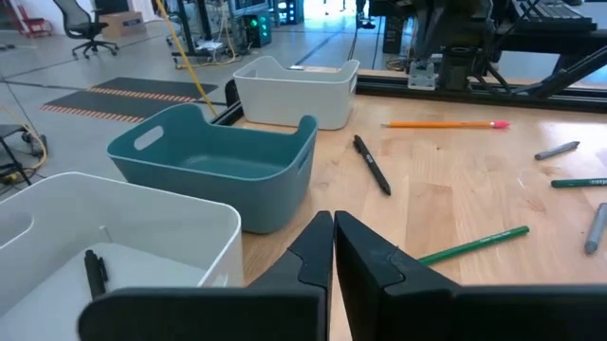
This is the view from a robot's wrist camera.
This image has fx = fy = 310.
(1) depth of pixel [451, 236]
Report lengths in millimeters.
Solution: 297 mm
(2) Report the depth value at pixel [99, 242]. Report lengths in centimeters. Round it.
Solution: 30 cm
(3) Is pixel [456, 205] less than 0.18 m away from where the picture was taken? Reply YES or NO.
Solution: NO
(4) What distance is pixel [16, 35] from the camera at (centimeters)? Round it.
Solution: 529 cm
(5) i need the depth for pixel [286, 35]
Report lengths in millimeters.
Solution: 5134 mm
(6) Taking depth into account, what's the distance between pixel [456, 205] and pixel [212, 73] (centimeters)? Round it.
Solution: 375 cm
